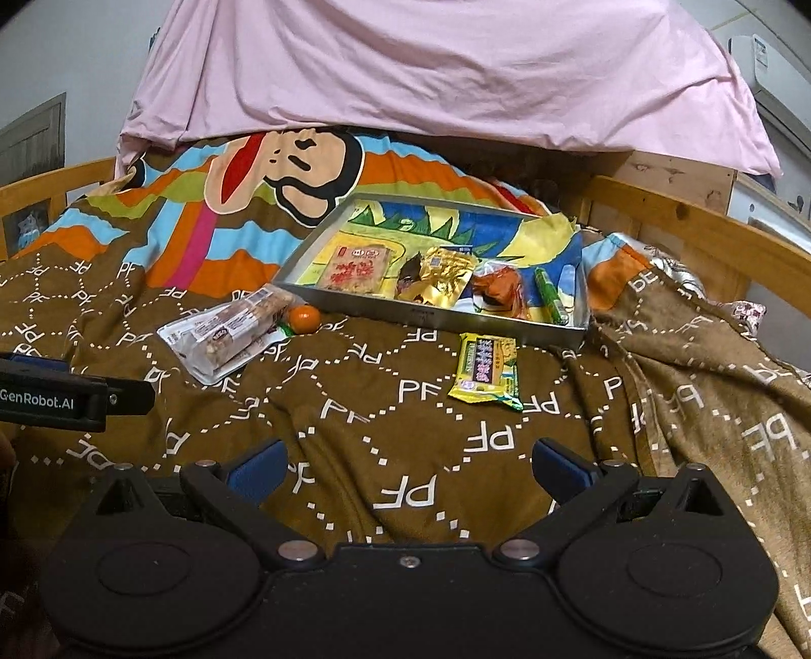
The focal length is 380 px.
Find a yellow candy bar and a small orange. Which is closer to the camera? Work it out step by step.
Yellow candy bar: at (488, 373), depth ≈ 30.4 cm
Small orange: at (304, 318), depth ≈ 37.7 cm
Comparison: 30.4 < 37.7
Closer: yellow candy bar
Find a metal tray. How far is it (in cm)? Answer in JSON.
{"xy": [421, 310], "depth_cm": 38.0}
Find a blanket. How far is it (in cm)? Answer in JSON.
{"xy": [406, 396], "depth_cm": 28.0}
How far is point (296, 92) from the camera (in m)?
0.66
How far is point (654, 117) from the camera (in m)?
0.50
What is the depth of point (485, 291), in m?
0.43
